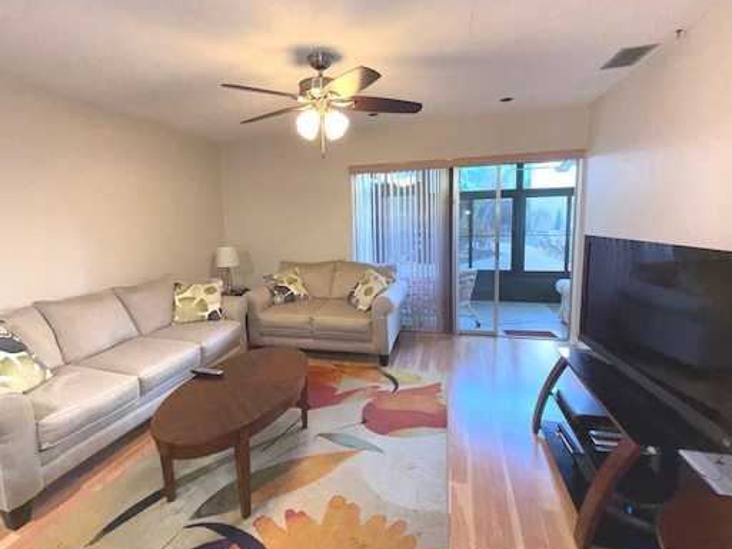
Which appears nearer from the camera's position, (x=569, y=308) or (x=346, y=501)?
(x=346, y=501)

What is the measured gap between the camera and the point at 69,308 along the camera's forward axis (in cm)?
270

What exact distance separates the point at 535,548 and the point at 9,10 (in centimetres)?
346

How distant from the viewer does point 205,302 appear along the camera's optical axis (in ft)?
11.7

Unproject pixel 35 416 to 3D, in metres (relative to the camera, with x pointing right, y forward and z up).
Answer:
(-1.65, 1.84, -0.70)

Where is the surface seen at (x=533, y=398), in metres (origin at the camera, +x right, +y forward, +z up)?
(1.27, 3.07, -0.94)

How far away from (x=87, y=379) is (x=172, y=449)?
3.23 feet

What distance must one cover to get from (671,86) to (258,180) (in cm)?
409

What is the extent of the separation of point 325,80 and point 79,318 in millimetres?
2413

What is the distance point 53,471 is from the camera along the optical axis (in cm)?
191

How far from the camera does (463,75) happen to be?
2857 millimetres

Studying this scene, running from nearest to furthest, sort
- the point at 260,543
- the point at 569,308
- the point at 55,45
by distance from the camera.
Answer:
the point at 260,543, the point at 55,45, the point at 569,308

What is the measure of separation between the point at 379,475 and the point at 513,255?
454 cm

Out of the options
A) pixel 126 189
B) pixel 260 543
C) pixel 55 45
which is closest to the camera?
pixel 260 543

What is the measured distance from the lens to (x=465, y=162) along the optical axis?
426cm

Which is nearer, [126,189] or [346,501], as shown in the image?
[346,501]

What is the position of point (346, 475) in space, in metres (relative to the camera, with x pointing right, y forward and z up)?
(-0.12, 2.18, -1.11)

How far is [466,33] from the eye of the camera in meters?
2.19

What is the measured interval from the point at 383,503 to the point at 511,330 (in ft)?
10.8

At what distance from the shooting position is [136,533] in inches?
69.4

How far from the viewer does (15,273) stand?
8.45ft

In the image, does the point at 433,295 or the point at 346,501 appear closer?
the point at 346,501

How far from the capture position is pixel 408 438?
8.32 feet
